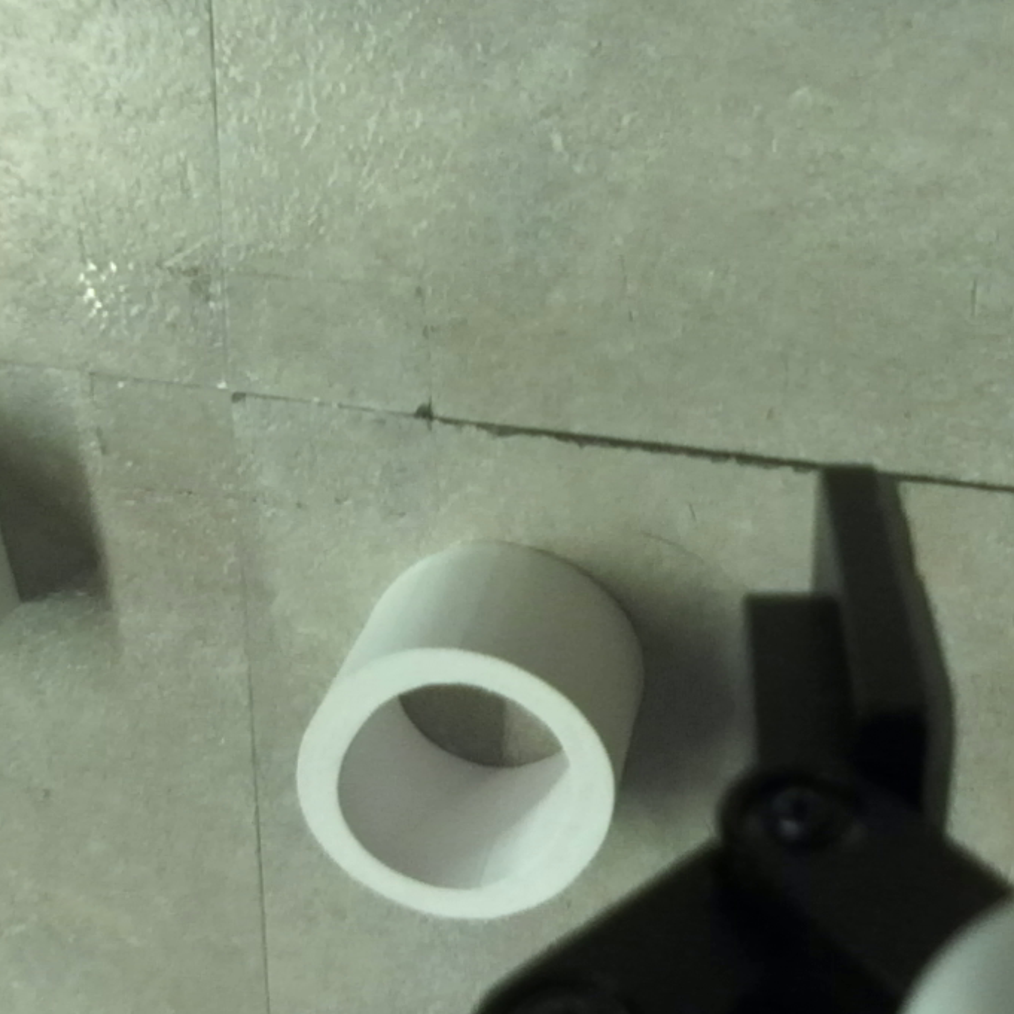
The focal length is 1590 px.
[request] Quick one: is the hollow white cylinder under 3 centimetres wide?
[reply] No.
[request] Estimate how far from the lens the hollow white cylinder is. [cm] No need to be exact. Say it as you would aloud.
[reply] Thirty-three centimetres.
